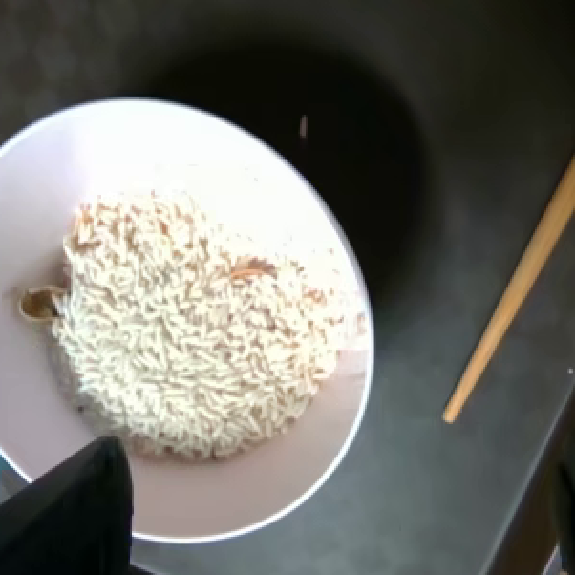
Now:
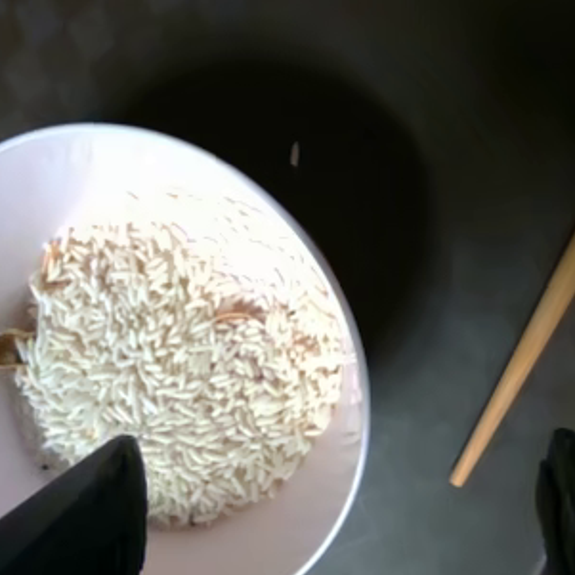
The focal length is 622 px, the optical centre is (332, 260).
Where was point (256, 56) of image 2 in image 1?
[268, 37]
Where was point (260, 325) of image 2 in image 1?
[273, 280]
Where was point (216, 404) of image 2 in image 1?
[234, 350]
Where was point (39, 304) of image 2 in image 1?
[72, 264]
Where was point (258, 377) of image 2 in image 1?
[271, 326]
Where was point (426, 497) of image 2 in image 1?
[420, 432]
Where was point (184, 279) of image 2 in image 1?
[203, 240]
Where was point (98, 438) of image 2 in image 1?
[128, 383]
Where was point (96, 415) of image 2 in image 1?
[127, 361]
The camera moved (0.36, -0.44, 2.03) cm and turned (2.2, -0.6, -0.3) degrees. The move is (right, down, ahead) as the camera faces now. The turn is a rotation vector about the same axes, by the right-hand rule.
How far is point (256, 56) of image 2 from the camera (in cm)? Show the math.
Match in image 1: (268, 37)
Lens distortion: small
With the camera's turn undone = (268, 37) rotated by (-2.2, 0.6, 0.3) degrees = (276, 63)
Shift in x = 276 - 256 = 20 px
Pixels from centre = 276 - 332 = -56 px
Depth = (focal length · move right - pixels from centre · move ahead) / shift = (622 · 0.36 - (-56) · 2.03) / 20 = (223.92 - (-113.68)) / 20 = 337.6 / 20 = 16.9 cm
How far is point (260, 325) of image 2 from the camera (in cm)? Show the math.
Match in image 1: (273, 280)
Lens distortion: small
With the camera's turn undone = (273, 280) rotated by (-2.2, 0.6, 0.3) degrees = (279, 304)
Shift in y = 304 - 325 = -21 px
Pixels from centre = 304 - 260 = 44 px
Depth = (focal length · move down - pixels from centre · move ahead) / shift = (622 · (-0.44) - 44 · 2.03) / (-21) = (-273.68 - 89.32) / (-21) = -363 / (-21) = 17.3 cm
